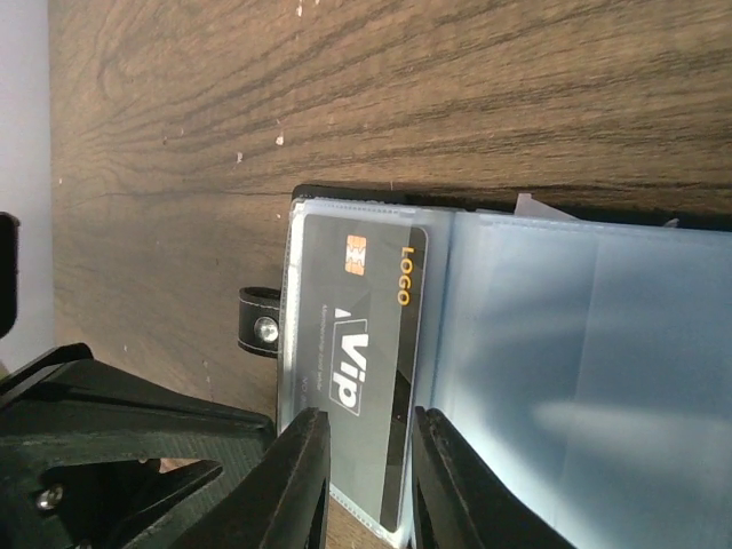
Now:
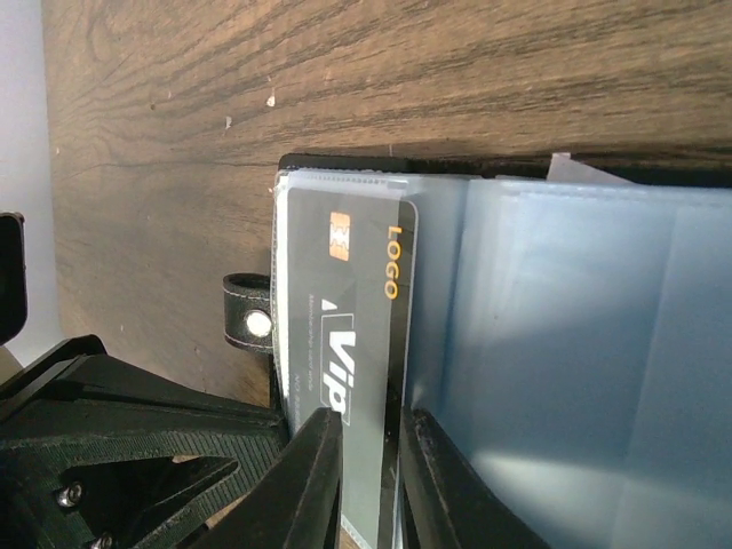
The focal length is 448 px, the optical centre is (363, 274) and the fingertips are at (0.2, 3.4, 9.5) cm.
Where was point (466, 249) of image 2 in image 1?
[452, 266]
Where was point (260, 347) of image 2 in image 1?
[271, 351]
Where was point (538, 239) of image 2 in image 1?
[504, 258]
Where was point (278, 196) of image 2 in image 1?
[293, 220]
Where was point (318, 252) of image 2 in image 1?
[333, 268]
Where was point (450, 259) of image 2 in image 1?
[443, 273]
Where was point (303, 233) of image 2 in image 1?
[319, 253]
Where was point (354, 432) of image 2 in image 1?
[363, 421]
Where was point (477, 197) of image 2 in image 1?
[460, 225]
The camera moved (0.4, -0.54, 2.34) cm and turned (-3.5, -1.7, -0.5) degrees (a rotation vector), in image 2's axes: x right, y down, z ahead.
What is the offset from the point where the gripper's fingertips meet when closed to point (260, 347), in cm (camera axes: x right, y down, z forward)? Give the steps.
In image 1: (271, 351)
Lens distortion: small
Corrected for the turn = (271, 351) rotated by (3.5, 1.7, 0.5) degrees = (285, 322)
Shift in x = 285 - 260 = 25 px
Pixels from centre = 285 - 363 = -78 px
Depth = (focal length × move right - pixels from centre × move ahead) / shift = (448 × 0.4 - (-78) × 2.34) / 25 = (179.2 - (-182.52)) / 25 = 361.72 / 25 = 14.5 cm
Right of the camera = (x - centre x) × depth / focal length = (260 - 363) × 14.5 / 448 = -3.3 cm
Down from the camera = (y - centre y) × depth / focal length = (347 - 274) × 14.5 / 448 = 2.4 cm
Offset = (right, down, depth) - fingertips = (-3.3, 2.4, 14.5) - (0.2, 3.4, 9.5) = (-3.5, -1.0, 5.0) cm
If I closed now, would that point be between the fingertips? no
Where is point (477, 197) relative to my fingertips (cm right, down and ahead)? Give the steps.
In image 1: (460, 225)
Lens distortion: small
Corrected for the turn = (460, 225) rotated by (3.5, 1.7, 0.5) degrees = (475, 198)
Shift in x = 475 - 477 = -2 px, too small to triangulate
Depth ≈ 8.4 cm
Right of the camera = (x - centre x) × depth / focal length = (477 - 363) × 8.4 / 448 = 2.1 cm
Down from the camera = (y - centre y) × depth / focal length = (197 - 274) × 8.4 / 448 = -1.4 cm
Offset = (right, down, depth) - fingertips = (2.1, -1.4, 8.4) - (0.2, 3.4, 9.5) = (1.9, -4.8, -1.1) cm
If I closed now, would that point be between the fingertips? no
